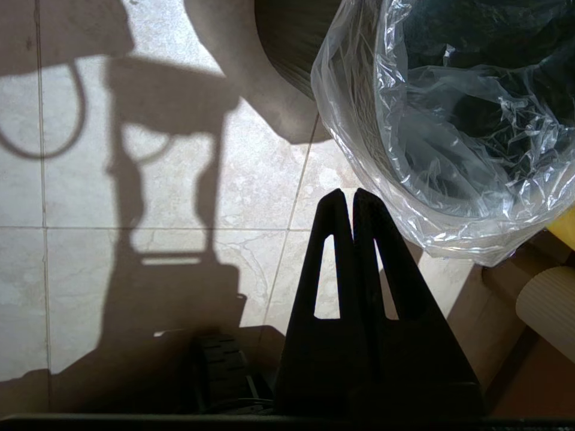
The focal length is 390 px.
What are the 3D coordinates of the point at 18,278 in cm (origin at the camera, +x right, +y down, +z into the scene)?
(-31.9, 7.5, 48.0)

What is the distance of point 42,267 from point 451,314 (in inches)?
32.52

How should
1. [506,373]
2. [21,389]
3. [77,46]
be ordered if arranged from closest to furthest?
1. [77,46]
2. [21,389]
3. [506,373]

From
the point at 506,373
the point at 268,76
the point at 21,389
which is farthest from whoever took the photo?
the point at 506,373

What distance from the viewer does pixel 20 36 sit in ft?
1.24

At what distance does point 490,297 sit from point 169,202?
815 millimetres

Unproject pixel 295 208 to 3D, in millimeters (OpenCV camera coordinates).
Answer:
(11, -12, 587)

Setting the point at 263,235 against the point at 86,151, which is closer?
the point at 86,151

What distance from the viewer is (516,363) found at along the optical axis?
1.07 meters

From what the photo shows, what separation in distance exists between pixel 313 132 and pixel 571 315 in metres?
0.60

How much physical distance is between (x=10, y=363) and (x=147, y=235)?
0.24 metres

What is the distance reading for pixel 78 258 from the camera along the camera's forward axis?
0.50 m

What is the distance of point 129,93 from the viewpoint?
432 mm

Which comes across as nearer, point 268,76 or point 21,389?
point 268,76

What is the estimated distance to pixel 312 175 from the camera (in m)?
0.57

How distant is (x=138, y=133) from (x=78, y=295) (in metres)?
0.23

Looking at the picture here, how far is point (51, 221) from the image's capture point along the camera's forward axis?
464 mm

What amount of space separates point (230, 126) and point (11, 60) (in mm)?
220

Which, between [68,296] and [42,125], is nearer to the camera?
[42,125]

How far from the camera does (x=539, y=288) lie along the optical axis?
754 millimetres

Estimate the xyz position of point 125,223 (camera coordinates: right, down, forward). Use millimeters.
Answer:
(-202, 10, 498)

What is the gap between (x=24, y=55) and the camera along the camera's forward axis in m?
0.38

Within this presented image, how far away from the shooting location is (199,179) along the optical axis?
509mm
